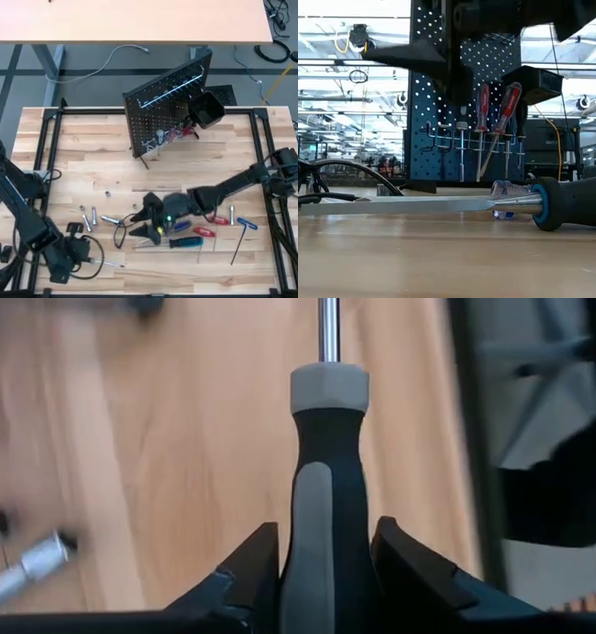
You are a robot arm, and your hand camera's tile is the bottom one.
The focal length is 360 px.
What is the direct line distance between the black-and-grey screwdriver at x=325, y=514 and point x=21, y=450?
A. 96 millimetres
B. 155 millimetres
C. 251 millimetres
B
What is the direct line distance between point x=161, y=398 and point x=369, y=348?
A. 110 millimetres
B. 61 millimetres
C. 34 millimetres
A
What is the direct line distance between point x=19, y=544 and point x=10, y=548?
4 millimetres
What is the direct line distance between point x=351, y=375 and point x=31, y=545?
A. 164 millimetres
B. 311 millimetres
A
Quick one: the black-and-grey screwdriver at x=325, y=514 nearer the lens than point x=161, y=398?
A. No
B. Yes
B
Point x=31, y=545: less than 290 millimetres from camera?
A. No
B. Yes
B
